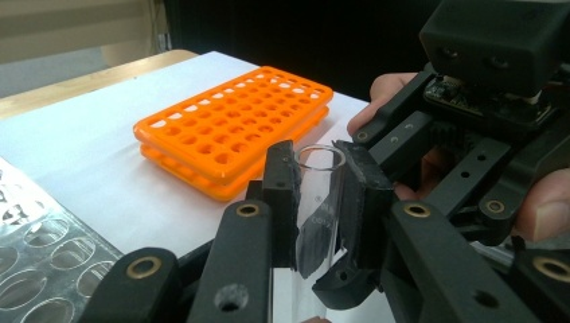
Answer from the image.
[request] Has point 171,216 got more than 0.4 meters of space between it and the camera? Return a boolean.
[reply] false
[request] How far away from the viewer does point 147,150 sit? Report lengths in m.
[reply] 0.302
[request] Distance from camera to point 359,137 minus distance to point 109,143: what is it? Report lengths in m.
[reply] -0.195
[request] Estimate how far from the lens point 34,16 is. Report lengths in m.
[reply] 1.238
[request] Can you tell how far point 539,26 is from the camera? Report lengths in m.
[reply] 0.090
